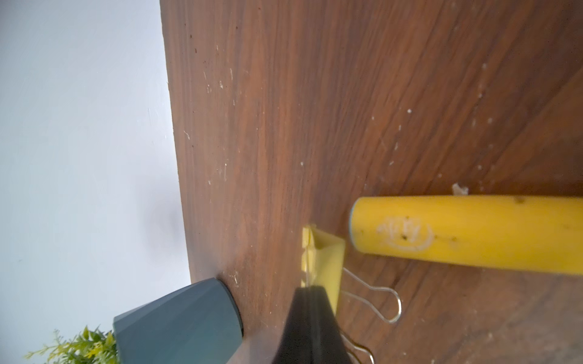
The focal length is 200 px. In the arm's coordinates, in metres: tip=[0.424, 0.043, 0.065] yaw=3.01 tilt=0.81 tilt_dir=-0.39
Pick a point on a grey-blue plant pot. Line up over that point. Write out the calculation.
Grey-blue plant pot: pixel (187, 328)
Going straight down, the gripper lands at: (356, 256)
Offset right in the image ~ -0.179 m
Offset up in the image ~ -0.151 m
Image right, in the arm's axes = (cos(yaw), sin(yaw)) = (cos(3.01), sin(3.01)) = (-0.991, 0.131)
Image up, in the arm's axes = (-sin(yaw), cos(yaw)) = (-0.131, -0.991)
Move = offset right * image right + offset up * image up = -0.179 * (-0.991, 0.131) + (-0.151) * (-0.131, -0.991) = (0.197, 0.126) m
Goal = tip + move = (0.424, 0.043) + (0.197, 0.126) = (0.621, 0.169) m
Length of the move = sqrt(0.197**2 + 0.126**2) = 0.234 m
Lined up before moving (within 0.02 m)? 0.234 >= 0.02, so no
